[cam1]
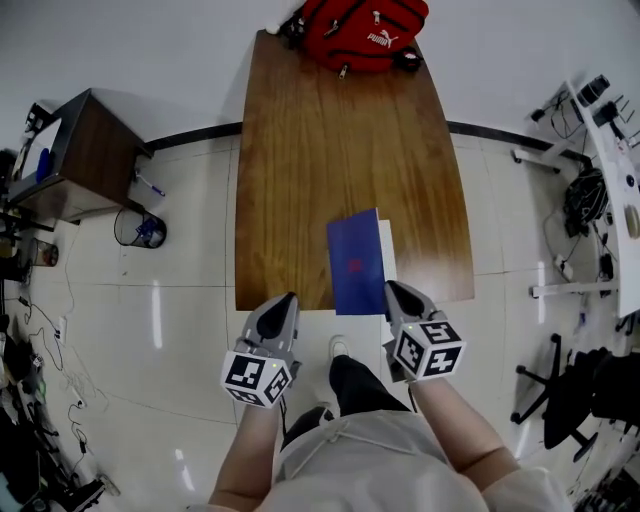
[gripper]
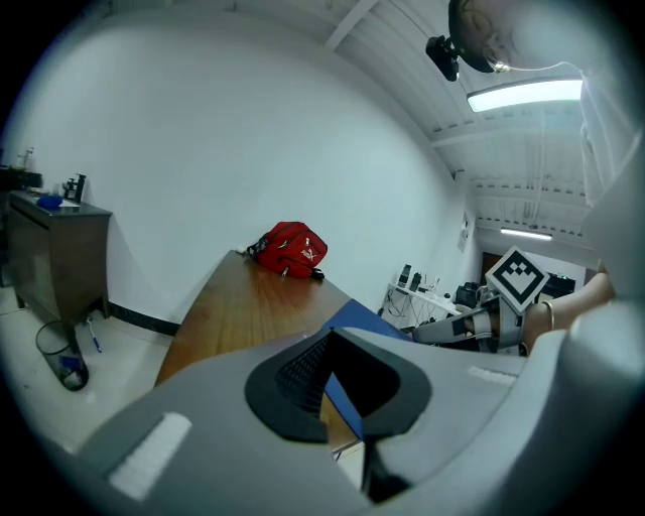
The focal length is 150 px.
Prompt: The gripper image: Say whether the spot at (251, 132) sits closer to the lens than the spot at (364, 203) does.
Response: yes

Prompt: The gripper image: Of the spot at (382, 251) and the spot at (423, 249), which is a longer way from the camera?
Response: spot at (423, 249)

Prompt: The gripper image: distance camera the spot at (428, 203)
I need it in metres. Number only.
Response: 1.64

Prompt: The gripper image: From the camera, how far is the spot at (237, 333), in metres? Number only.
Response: 0.25

